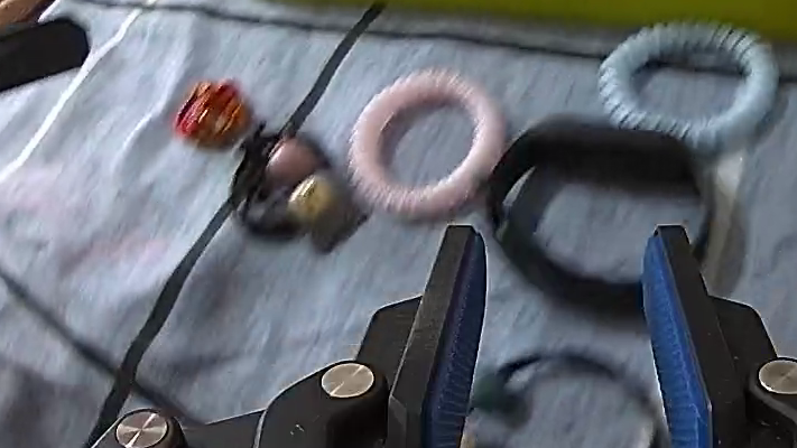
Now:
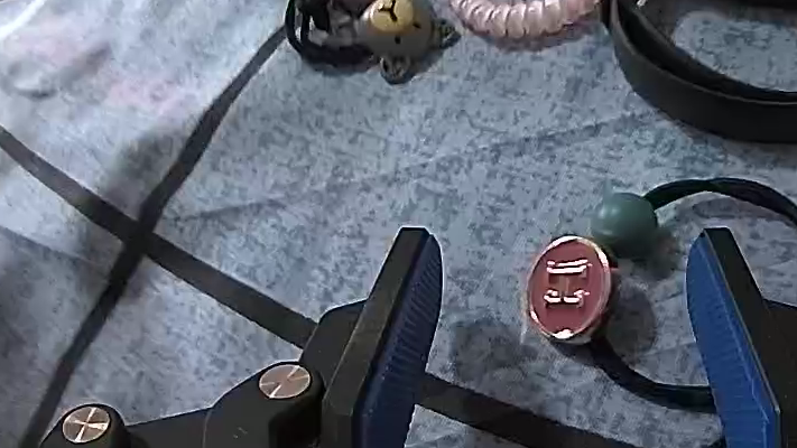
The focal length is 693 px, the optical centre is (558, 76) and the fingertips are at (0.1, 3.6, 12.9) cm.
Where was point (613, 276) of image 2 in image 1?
[477, 428]
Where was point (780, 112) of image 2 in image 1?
[624, 288]
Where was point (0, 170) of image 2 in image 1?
[7, 310]
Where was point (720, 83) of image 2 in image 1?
[572, 266]
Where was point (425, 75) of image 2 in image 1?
[343, 249]
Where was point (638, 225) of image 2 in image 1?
[494, 390]
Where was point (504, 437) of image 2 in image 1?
out of view
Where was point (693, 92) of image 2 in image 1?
[551, 272]
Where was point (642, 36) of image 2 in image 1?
[506, 227]
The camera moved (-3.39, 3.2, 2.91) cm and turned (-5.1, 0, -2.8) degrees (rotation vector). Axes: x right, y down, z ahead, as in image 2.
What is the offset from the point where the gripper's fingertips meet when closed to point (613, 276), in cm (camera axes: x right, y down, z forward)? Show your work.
Match in image 1: (477, 428)
Lens distortion: too large to triangulate
Depth by eye ≈ 12.1 cm
Right of the camera = (x - centre x) * depth / focal length = (613 - 558) * 12.1 / 693 = 1.0 cm
Down from the camera = (y - centre y) * depth / focal length = (276 - 76) * 12.1 / 693 = 3.5 cm
Offset = (right, down, depth) - fingertips = (1.0, 3.5, 12.1) - (0.1, 3.6, 12.9) = (0.9, -0.1, -0.8) cm
Would closing now pinch that exact spot? yes
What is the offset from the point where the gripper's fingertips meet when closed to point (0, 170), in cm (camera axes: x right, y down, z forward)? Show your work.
Match in image 1: (7, 310)
Lens distortion: too large to triangulate
Depth by eye ≈ 17.2 cm
Right of the camera ≈ -18.5 cm
Down from the camera ≈ 3.1 cm
Offset = (right, down, depth) - fingertips = (-18.5, 3.1, 17.2) - (0.1, 3.6, 12.9) = (-18.6, -0.5, 4.3) cm
Would closing now pinch that exact spot? no
